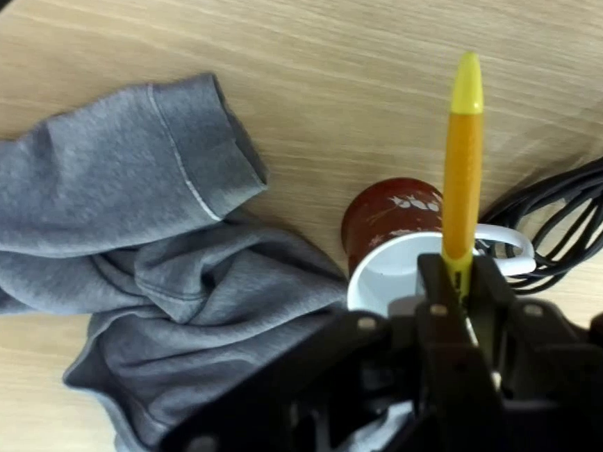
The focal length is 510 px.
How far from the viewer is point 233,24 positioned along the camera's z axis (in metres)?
0.34

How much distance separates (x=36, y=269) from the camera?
0.38 m

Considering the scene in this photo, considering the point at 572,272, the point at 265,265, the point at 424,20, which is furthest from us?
the point at 572,272

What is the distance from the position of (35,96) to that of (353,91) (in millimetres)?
210

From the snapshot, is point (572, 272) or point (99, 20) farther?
point (572, 272)

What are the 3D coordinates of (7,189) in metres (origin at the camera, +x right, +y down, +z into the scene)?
(-0.187, -0.023, 0.352)

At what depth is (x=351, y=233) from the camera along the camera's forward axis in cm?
36.4

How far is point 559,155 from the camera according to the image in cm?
37.7

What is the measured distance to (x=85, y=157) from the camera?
35.0cm

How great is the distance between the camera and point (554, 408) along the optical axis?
0.09 m

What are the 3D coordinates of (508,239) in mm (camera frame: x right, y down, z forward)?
(149, 10, 351)

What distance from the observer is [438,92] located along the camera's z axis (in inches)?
13.99

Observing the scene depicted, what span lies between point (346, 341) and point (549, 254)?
0.36 meters

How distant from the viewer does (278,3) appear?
0.33m

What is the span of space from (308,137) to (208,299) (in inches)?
5.36

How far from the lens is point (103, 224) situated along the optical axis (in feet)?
1.17

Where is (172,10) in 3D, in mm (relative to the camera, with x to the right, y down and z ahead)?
(-79, -135, 333)

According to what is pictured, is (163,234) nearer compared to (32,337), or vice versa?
(163,234)

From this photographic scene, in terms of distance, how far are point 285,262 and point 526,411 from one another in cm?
29.7

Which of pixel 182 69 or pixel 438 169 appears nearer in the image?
pixel 182 69

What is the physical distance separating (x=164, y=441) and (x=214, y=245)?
28.3cm

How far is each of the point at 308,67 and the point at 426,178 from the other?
121mm

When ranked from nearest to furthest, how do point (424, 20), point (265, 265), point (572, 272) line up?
point (424, 20) < point (265, 265) < point (572, 272)
